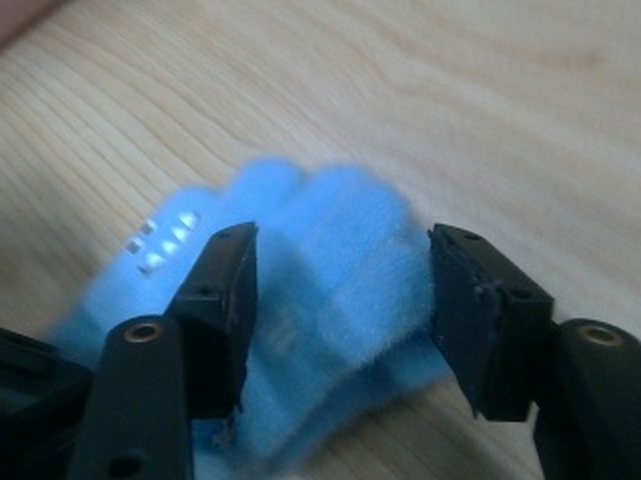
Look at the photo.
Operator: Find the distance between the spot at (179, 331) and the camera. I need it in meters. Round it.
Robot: The spot at (179, 331) sits about 0.07 meters away.
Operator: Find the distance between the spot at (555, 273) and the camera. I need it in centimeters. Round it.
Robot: Maybe 12 centimeters.
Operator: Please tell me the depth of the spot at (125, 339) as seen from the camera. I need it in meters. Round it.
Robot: 0.06 meters, roughly.
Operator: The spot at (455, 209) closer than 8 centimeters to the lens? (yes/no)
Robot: no
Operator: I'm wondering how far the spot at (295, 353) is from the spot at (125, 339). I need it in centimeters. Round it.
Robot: 4 centimeters or so.
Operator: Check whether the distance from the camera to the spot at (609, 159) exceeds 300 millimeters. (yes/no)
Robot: no
